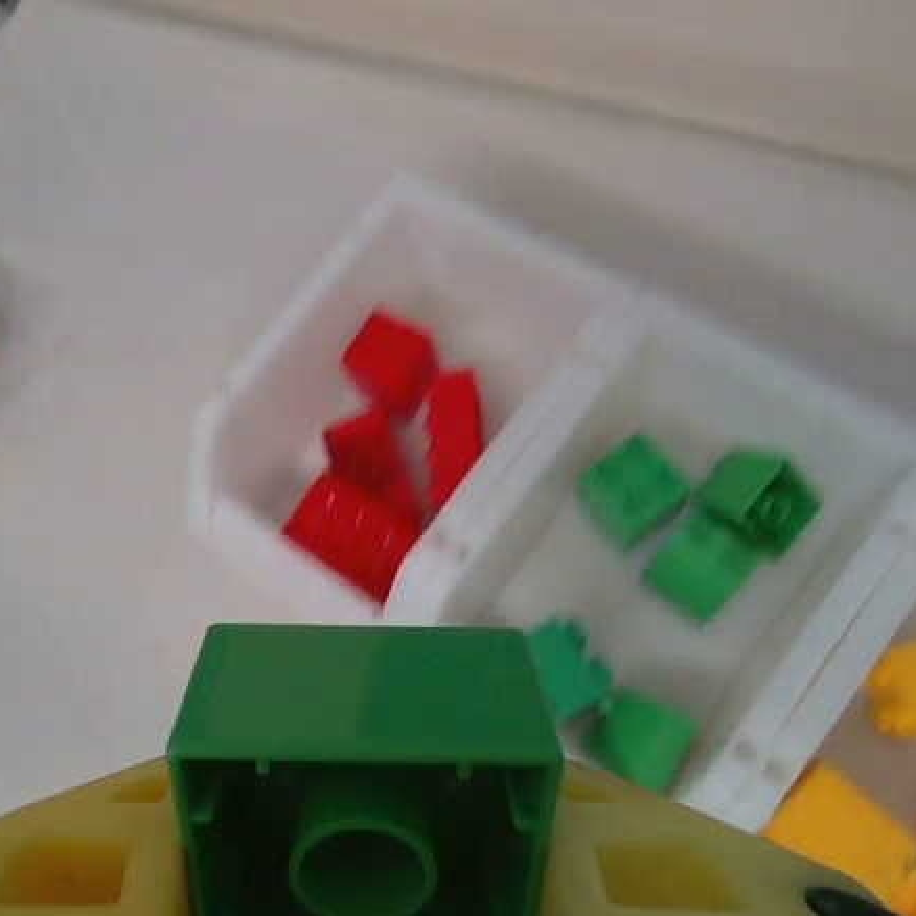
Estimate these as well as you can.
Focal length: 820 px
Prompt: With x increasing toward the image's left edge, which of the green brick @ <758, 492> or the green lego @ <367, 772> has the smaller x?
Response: The green brick.

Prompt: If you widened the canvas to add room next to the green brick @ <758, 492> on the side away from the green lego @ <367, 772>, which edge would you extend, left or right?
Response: Right.

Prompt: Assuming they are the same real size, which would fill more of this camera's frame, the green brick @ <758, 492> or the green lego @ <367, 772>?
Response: The green lego.

